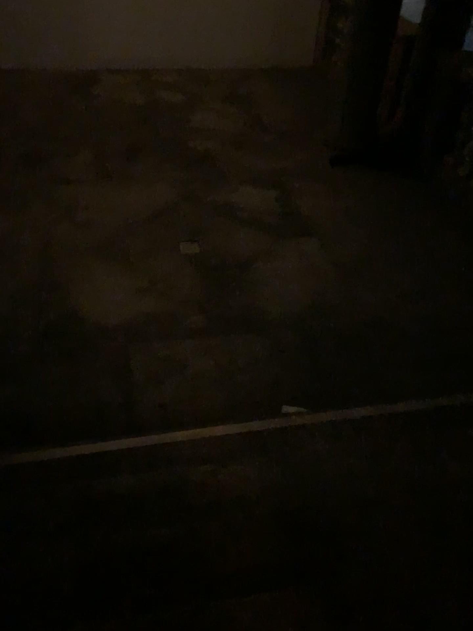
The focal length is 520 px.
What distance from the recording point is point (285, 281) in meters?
3.57

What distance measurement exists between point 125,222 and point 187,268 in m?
0.78

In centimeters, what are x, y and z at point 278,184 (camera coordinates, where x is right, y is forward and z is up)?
(38, 467, 111)

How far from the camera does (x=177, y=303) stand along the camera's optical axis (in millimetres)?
3332

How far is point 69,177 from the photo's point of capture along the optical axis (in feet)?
14.9

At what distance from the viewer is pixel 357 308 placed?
11.2 feet

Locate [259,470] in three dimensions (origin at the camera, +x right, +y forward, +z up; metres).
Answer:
(0.09, 2.10, -0.65)

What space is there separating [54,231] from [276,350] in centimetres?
197

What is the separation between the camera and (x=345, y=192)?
4629mm

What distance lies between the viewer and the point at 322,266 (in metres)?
3.74

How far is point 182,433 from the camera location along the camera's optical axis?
2445 millimetres

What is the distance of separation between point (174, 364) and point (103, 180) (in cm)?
233

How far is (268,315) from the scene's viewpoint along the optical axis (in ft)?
10.8

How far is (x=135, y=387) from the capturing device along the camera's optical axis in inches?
109

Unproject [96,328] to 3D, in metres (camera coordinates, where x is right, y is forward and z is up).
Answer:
(-0.83, 3.11, -0.11)
